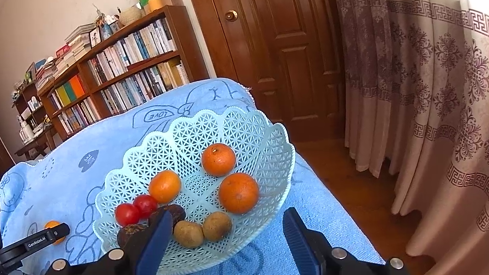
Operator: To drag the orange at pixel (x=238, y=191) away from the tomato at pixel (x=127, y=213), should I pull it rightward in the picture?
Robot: yes
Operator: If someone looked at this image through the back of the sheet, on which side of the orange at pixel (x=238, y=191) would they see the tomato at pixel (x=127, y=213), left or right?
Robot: right
